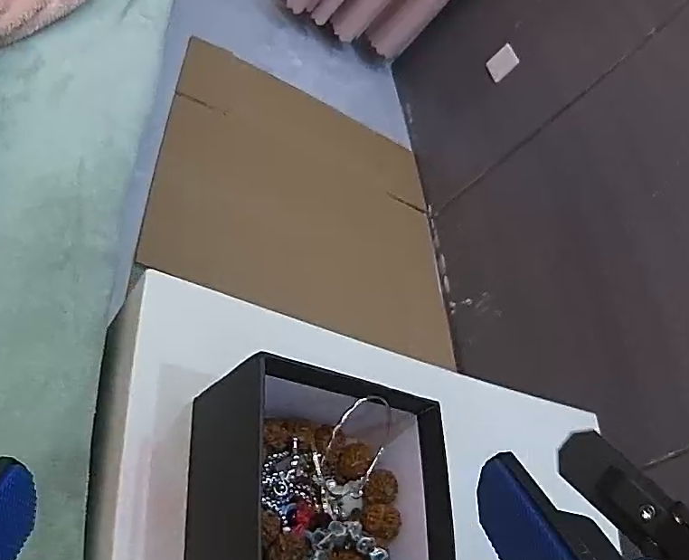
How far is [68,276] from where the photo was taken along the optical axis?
24.3 centimetres

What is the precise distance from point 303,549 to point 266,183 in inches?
37.25

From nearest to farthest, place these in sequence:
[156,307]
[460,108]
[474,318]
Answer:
1. [156,307]
2. [474,318]
3. [460,108]

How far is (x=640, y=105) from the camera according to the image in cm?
96.9

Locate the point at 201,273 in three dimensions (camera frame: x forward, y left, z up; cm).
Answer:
(87.2, 22.9, 1.1)

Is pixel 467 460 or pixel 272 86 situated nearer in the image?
pixel 467 460

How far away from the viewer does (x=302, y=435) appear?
0.843 feet

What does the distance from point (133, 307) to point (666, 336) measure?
0.845 meters

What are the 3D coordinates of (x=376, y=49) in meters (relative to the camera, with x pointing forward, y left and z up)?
(1.677, -0.121, 0.734)

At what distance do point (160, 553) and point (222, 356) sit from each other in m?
0.104

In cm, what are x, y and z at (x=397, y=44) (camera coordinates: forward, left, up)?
(165.7, -18.7, 74.2)

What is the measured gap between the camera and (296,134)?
1247mm

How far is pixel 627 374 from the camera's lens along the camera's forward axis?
0.845 m

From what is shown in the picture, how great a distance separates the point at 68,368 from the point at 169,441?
0.057 meters

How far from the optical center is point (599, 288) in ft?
3.118

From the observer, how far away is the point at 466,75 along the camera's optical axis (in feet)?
4.807

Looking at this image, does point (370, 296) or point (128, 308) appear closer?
point (128, 308)

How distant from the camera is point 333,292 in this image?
3.439 feet

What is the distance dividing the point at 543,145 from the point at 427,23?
693mm

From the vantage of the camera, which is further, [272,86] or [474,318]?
[272,86]

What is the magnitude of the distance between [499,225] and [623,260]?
1.096 ft

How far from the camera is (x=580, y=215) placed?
3.374ft

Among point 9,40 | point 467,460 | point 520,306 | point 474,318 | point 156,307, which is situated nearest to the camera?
point 156,307
